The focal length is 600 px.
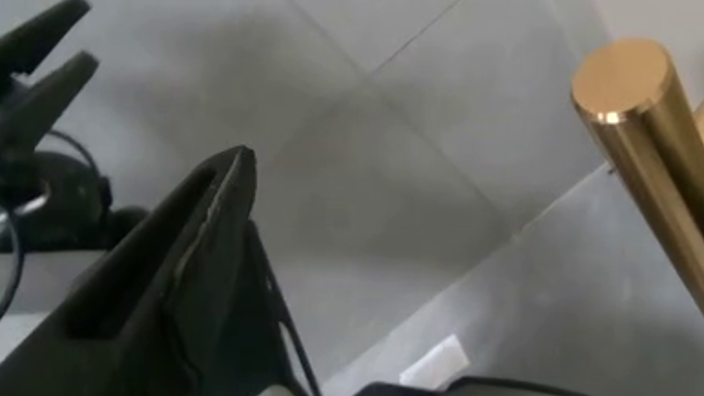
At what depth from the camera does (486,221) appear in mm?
836

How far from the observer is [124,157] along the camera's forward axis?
2.214ft

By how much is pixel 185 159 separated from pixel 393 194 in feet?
0.83

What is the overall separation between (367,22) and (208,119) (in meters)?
0.20

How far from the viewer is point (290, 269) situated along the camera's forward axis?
83.3cm

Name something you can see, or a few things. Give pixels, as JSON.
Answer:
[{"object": "handle", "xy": [690, 216]}]

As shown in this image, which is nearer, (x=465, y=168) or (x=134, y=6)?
(x=134, y=6)

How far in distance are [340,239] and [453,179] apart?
0.563 feet

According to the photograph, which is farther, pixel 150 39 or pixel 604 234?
pixel 604 234

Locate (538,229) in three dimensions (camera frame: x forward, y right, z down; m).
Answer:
(0.848, 0.274, 0.045)

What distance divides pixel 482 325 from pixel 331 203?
0.940 ft

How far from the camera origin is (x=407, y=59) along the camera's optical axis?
0.65m

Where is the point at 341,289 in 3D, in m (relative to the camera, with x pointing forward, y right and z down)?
(0.875, -0.012, 0.130)

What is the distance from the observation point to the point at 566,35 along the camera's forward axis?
0.65 m

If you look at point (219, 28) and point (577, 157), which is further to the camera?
point (577, 157)

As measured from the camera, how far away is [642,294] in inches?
27.93

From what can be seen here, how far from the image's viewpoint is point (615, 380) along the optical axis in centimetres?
68.9

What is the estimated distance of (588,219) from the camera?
80.2cm
